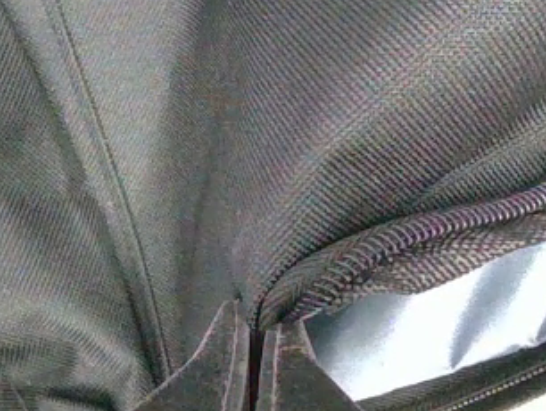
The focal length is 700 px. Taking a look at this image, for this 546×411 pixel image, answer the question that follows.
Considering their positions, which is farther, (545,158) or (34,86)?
(34,86)

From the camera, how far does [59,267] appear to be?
23.7cm

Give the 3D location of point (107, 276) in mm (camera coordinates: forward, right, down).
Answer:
(244, -57, 25)

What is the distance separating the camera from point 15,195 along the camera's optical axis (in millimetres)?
234

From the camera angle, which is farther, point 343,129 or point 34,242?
point 34,242

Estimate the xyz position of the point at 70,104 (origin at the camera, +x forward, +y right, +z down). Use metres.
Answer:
(0.230, -0.066, -0.033)

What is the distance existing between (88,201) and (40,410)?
7.9 centimetres

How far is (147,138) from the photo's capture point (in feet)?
0.751

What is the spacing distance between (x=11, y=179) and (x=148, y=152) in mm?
47

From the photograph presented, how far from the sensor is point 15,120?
0.752 ft

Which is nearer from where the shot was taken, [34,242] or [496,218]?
[496,218]

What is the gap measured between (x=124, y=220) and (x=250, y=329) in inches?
4.75

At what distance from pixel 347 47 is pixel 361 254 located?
0.147 feet

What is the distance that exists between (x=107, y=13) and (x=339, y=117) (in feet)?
0.361

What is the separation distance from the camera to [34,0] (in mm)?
220

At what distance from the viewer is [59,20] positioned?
0.729 feet

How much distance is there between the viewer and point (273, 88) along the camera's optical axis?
15.9 centimetres

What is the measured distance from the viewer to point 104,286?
24.3 cm

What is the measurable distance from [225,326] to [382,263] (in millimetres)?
32

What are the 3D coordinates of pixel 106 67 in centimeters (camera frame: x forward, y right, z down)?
(22.5, -5.3, -4.4)

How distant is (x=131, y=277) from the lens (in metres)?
0.246
